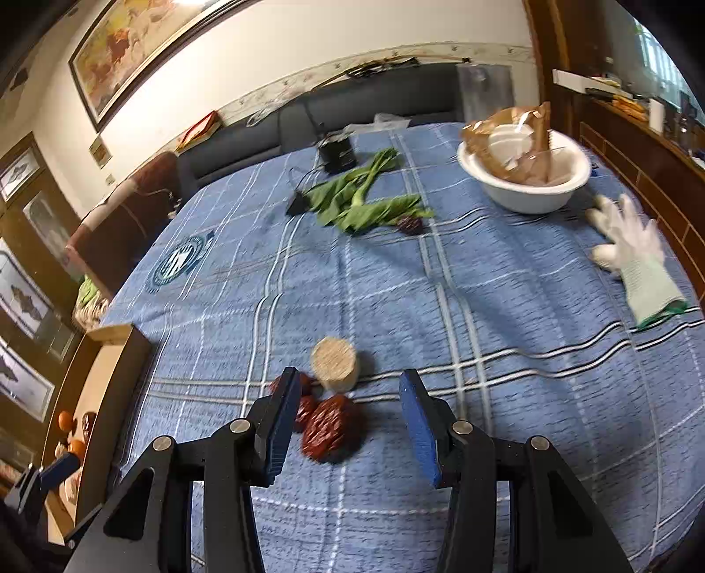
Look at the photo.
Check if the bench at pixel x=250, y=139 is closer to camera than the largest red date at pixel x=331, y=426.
No.

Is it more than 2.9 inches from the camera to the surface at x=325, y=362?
Yes.

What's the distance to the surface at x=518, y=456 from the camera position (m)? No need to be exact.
Approximately 0.06 metres.

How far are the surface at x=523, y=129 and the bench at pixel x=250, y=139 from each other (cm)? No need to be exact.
I'd say 131 centimetres.

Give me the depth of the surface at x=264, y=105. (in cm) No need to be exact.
The surface at x=264, y=105 sits about 116 centimetres away.

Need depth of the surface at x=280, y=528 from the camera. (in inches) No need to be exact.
The surface at x=280, y=528 sits about 5 inches away.

